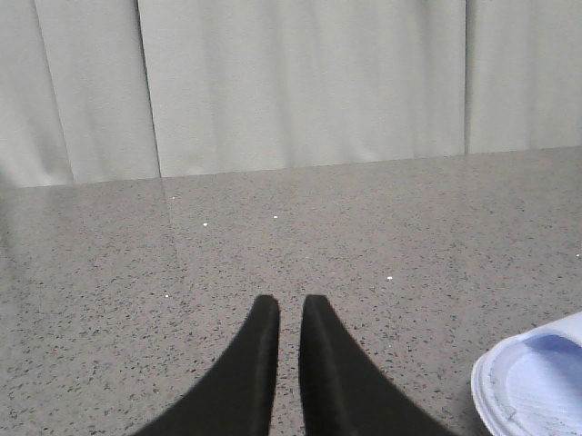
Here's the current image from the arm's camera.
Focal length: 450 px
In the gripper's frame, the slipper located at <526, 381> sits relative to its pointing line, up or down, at 76 mm down.
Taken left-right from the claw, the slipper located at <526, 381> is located 106 mm to the right.
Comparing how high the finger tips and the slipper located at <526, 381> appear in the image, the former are higher.
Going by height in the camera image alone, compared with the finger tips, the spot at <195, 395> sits lower.
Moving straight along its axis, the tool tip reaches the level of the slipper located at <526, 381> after 63 mm.
